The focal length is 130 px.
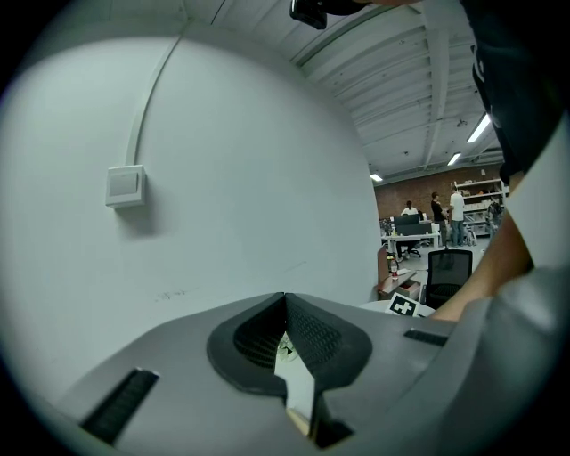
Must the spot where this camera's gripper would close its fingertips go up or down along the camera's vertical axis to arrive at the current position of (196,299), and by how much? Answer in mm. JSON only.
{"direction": "down", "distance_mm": 137}

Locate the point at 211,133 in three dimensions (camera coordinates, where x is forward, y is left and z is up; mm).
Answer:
(350, 240, 307)

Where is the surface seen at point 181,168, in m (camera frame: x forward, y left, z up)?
(0.295, 0.284, 0.161)

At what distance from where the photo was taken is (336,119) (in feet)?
3.468

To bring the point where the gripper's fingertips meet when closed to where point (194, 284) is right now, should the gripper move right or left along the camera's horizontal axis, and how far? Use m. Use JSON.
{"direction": "left", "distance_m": 0.244}

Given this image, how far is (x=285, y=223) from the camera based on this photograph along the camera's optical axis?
1.671 ft

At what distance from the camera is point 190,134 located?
1.007 feet

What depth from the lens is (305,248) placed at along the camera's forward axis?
1.863 ft

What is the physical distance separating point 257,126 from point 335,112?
3.862ft

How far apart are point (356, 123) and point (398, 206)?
4.590 m

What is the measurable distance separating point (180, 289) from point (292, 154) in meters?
0.656

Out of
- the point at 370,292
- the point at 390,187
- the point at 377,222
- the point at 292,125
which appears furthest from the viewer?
the point at 390,187

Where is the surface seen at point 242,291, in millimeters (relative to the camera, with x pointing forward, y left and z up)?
(375, 130, -195)

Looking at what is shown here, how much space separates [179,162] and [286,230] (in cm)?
41.2

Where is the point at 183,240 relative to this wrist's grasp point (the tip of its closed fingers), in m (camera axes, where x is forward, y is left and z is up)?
(0.183, 0.266, 0.022)

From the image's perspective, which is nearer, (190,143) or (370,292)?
(190,143)

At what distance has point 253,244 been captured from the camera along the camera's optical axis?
0.417 metres

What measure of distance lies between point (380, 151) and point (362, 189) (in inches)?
115.54

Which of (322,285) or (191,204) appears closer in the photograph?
(191,204)

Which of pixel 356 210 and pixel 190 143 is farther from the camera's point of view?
pixel 356 210

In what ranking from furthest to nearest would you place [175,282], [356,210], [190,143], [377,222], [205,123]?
[377,222]
[356,210]
[205,123]
[190,143]
[175,282]

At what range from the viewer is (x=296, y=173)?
1.906 feet

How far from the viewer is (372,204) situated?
139.5 cm

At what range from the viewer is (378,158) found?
3218mm

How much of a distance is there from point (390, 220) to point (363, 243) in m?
3.126

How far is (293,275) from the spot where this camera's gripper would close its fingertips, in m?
0.422

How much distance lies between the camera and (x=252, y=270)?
0.405 metres
